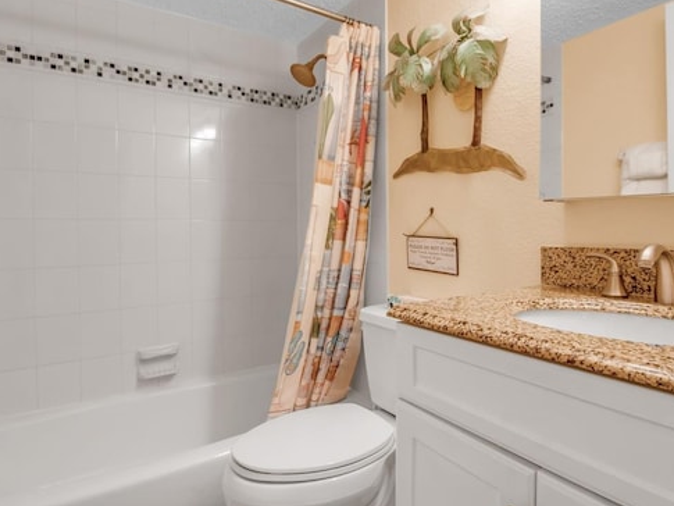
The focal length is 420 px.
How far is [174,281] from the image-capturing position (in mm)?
2075

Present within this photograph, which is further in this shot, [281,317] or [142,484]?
[281,317]

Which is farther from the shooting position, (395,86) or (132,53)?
(132,53)

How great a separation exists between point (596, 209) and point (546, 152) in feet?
0.66

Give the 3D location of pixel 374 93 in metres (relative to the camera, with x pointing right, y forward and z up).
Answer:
(0.16, 1.71, 0.66)

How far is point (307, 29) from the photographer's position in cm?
218

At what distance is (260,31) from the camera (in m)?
2.19

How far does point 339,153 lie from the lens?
5.42ft

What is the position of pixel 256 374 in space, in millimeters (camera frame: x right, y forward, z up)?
(-422, 2258, -638)

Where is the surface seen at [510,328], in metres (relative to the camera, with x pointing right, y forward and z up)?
(0.28, 0.67, -0.12)

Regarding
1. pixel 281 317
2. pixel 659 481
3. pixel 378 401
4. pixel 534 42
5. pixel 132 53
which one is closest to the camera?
pixel 659 481

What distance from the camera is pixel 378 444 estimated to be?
126 cm

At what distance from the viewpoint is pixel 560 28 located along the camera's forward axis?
42.5 inches

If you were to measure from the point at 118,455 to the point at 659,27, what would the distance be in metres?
2.36

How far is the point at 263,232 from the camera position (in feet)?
7.56

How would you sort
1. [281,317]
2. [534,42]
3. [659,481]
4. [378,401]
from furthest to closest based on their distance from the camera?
[281,317] → [378,401] → [534,42] → [659,481]

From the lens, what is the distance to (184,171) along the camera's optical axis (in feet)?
6.77

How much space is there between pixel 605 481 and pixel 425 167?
114cm

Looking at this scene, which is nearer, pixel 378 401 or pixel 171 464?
pixel 171 464

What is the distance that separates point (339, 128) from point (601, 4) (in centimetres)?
92

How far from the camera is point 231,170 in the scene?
219cm

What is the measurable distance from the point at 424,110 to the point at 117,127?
53.9 inches

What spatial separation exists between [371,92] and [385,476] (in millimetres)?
1376
